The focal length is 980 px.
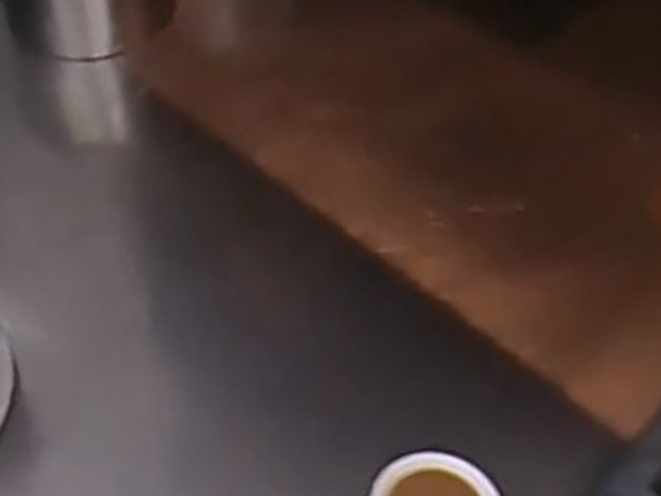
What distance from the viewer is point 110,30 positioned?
0.839 metres

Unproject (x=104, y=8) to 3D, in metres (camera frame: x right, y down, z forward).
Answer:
(-0.193, -0.204, 0.817)

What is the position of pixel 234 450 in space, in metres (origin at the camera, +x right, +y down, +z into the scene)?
(-0.092, 0.193, 0.931)

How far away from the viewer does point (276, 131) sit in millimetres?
795

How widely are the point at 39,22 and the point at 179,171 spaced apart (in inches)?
7.24

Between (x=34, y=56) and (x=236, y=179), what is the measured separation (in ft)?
0.787

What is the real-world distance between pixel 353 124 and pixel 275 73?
0.083m

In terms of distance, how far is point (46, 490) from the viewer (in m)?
0.975

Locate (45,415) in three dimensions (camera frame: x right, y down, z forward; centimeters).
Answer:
(-27.5, 16.2, 91.8)

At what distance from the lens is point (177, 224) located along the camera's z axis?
80.0 cm

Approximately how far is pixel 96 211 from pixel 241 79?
6.60 inches

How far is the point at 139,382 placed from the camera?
2.913ft

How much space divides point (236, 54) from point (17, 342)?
13.47 inches

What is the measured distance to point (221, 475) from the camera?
3.122 feet

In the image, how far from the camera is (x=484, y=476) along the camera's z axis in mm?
586

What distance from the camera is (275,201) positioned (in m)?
0.750

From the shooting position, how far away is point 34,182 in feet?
2.694
